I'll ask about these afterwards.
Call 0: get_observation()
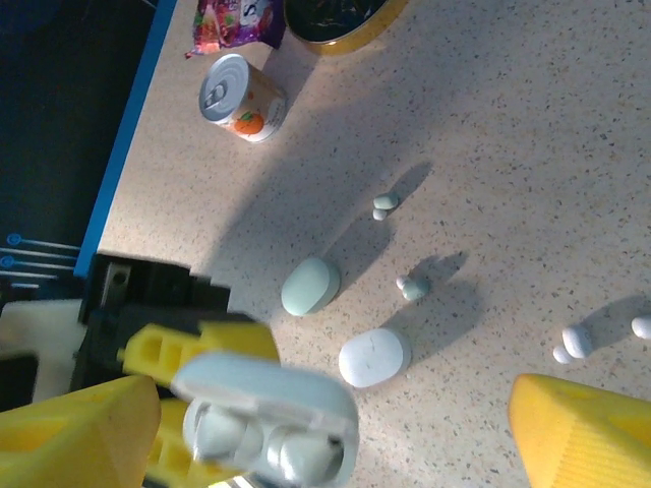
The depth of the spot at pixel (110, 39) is 62.8 cm.
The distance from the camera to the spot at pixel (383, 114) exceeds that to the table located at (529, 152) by 7.6 cm.
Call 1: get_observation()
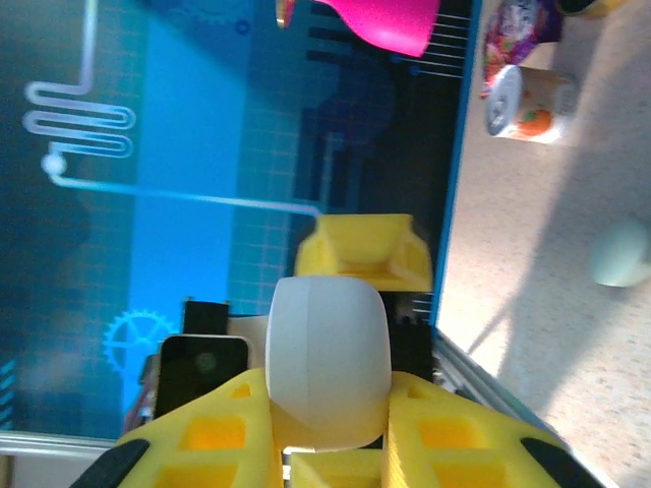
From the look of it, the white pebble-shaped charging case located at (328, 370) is 7.6 cm from the camera.
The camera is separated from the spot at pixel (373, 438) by 8.1 cm.
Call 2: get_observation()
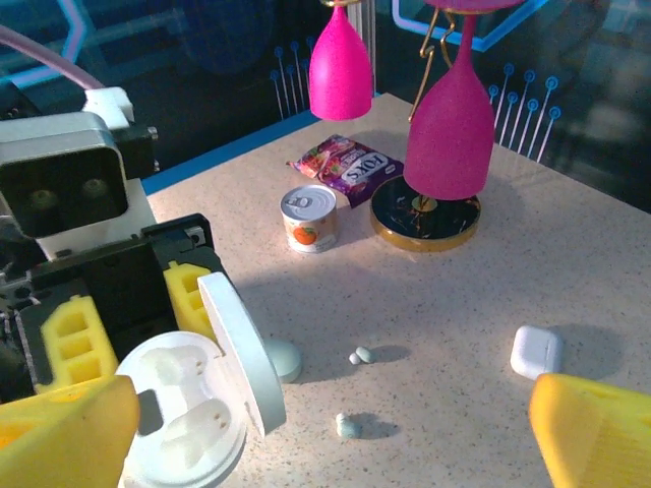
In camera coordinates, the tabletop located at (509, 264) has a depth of 50.4 cm.
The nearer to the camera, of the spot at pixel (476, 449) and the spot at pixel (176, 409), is the spot at pixel (176, 409).
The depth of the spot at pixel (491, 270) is 50.0 cm.
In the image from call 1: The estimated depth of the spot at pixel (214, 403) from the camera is 7.5 cm.
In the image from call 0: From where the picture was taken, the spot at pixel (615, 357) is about 24.9 cm away.
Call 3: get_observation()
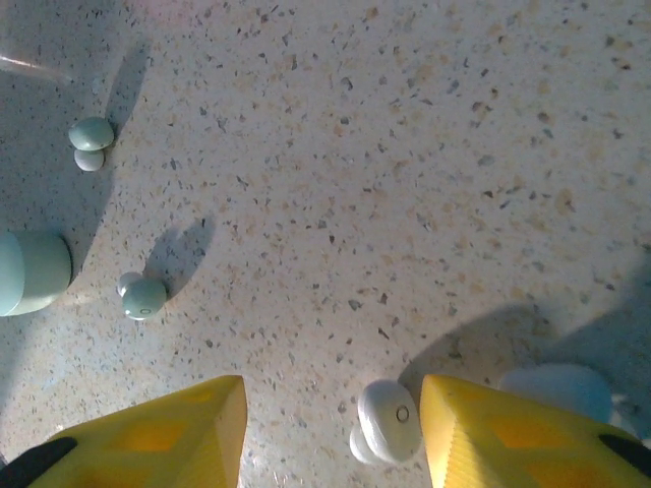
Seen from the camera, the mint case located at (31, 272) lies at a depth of 19.9 cm.
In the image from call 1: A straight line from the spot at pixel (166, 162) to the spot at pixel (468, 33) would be 63.2 cm long.
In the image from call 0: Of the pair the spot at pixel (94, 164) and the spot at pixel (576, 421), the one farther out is the spot at pixel (94, 164).
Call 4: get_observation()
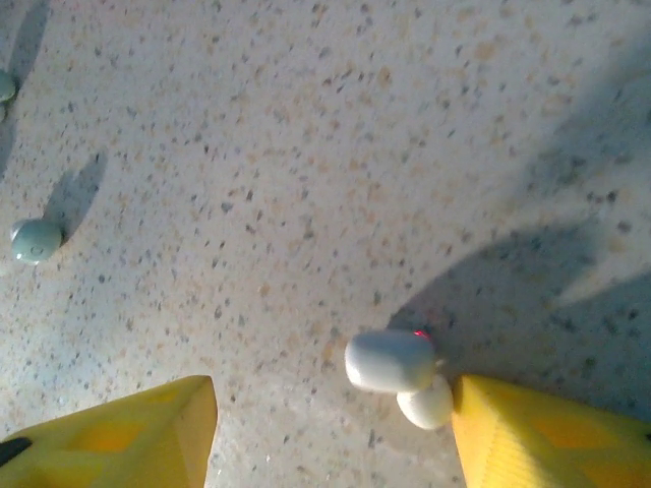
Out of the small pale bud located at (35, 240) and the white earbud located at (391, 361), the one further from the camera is the small pale bud.
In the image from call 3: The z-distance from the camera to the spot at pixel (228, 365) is 15.4 cm.
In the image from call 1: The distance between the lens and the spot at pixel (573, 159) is 39.5 cm.
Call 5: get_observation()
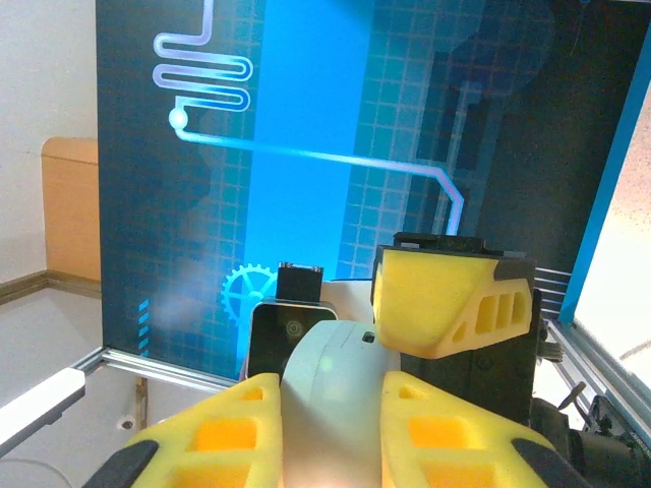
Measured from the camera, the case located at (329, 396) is 8.6 cm away.
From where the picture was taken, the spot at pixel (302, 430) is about 8.4 cm away.
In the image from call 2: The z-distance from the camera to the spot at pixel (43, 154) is 13.7 cm.
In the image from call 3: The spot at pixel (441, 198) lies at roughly 10.4 cm from the camera.
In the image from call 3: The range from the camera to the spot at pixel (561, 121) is 8.7 cm.
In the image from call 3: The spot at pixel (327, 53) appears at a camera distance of 11.9 cm.
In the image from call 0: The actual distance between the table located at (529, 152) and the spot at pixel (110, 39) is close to 65.3 cm.
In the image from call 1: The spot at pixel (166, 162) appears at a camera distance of 76.2 cm.
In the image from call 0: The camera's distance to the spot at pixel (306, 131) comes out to 42.3 cm.
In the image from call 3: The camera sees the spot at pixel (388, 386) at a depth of 11.0 cm.
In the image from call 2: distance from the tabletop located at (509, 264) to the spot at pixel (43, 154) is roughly 49.6 cm
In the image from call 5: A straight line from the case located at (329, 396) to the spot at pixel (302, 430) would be 0.9 cm long.
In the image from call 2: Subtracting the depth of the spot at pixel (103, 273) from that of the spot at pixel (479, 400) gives 20.5 cm.
